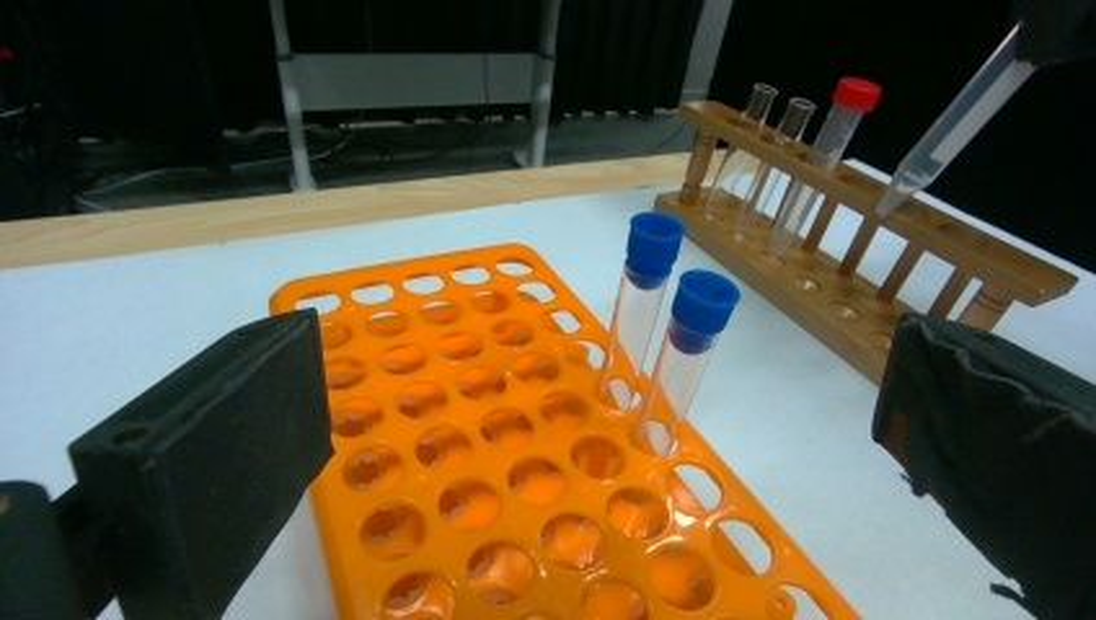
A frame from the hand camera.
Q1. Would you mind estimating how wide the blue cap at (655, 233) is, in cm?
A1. 1.4

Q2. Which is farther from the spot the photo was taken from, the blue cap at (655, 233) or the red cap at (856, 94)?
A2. red cap

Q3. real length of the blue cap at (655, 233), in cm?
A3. 2.4

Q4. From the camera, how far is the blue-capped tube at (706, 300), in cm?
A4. 14.6

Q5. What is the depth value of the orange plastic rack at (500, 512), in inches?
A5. 6.4

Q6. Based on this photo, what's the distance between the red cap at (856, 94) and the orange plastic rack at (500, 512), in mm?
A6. 279

